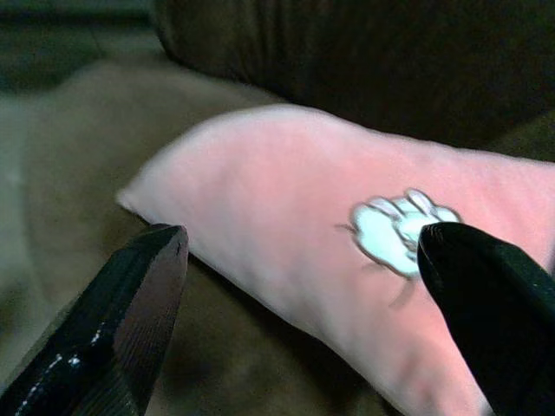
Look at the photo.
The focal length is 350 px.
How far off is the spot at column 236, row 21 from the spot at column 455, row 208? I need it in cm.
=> 54.0
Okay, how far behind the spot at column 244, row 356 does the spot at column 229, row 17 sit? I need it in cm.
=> 24.3
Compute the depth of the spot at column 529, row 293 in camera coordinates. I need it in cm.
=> 6.5
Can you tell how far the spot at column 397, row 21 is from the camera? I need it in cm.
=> 50.0
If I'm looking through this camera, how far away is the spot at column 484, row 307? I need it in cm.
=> 7.8
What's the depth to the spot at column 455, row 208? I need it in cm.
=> 23.3
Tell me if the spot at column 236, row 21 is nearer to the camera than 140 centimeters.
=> Yes.
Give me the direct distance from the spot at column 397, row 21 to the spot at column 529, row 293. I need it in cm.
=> 53.4
